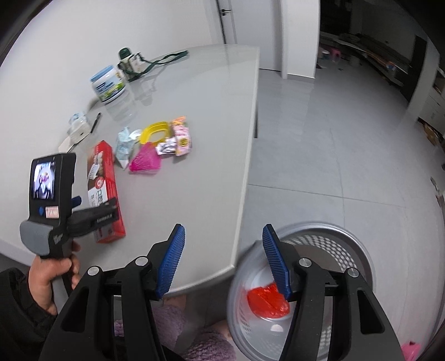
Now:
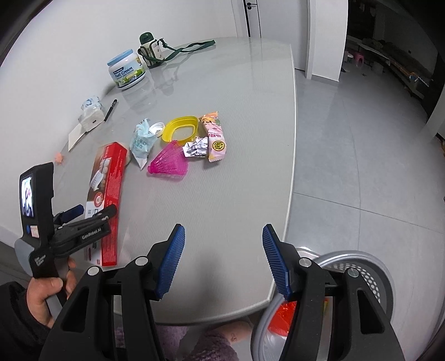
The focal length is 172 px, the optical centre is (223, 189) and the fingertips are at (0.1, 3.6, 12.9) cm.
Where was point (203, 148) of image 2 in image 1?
[172, 146]
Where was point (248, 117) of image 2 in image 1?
[212, 117]
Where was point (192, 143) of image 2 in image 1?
[164, 143]
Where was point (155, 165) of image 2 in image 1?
[135, 164]
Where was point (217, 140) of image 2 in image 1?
[183, 137]
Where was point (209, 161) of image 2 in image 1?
[177, 155]
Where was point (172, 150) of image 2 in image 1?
[147, 150]
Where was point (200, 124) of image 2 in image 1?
[170, 127]
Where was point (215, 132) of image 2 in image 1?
[181, 132]
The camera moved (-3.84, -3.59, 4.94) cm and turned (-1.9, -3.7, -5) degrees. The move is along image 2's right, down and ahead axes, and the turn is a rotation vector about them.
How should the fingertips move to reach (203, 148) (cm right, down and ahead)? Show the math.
Match in image 1: (172, 146)
Lens distortion: too large to triangulate
Estimated depth ≈ 27.0 cm
Right of the camera ≈ -3.2 cm
Down from the camera ≈ -6.6 cm
Offset = (right, down, depth) − fingertips = (-3.2, -6.6, 27.0) − (0.1, 3.6, 12.9) = (-3.3, -10.2, 14.1) cm
Between the fingers? no
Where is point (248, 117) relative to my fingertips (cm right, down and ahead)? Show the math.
Match in image 1: (212, 117)
Lens distortion: too large to triangulate
Estimated depth ≈ 32.1 cm
Right of the camera ≈ 5.1 cm
Down from the camera ≈ -14.5 cm
Offset = (right, down, depth) − fingertips = (5.1, -14.5, 32.1) − (0.1, 3.6, 12.9) = (5.0, -18.1, 19.2) cm
Between the fingers? no
